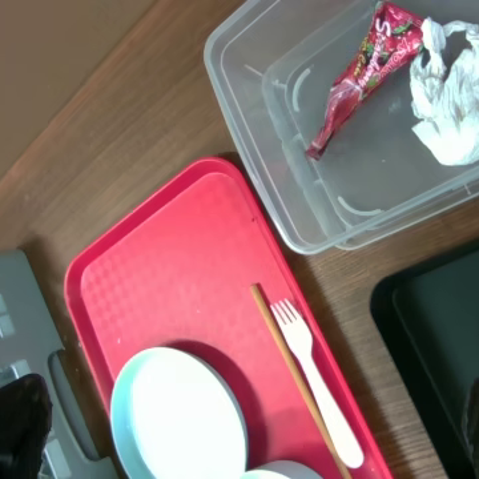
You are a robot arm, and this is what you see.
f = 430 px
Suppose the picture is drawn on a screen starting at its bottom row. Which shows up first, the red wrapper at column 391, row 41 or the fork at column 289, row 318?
the fork
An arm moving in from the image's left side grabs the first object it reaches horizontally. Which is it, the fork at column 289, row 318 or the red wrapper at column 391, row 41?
the fork
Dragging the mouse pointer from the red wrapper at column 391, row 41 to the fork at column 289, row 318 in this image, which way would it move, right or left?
left
